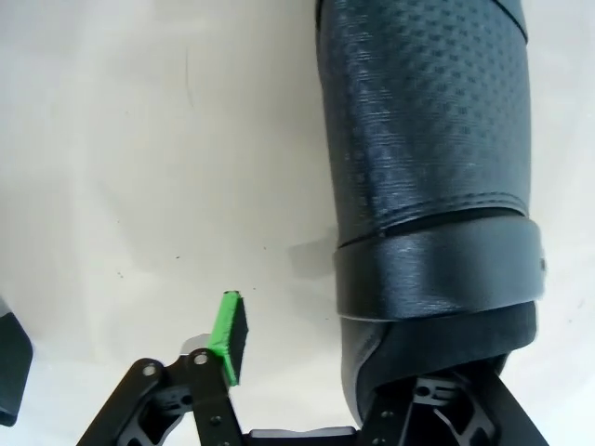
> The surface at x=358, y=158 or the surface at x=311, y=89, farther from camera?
Between the surface at x=358, y=158 and the surface at x=311, y=89, the object deeper in the scene is the surface at x=311, y=89.
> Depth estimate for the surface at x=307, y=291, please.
The surface at x=307, y=291 sits 7.3 inches from the camera.
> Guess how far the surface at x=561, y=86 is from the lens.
The camera sees the surface at x=561, y=86 at a depth of 5.2 inches.
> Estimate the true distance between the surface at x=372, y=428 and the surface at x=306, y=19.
A straight line from the surface at x=372, y=428 to the surface at x=306, y=19 would be 5.5 inches long.
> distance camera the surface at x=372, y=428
The surface at x=372, y=428 lies at roughly 2.9 inches from the camera.
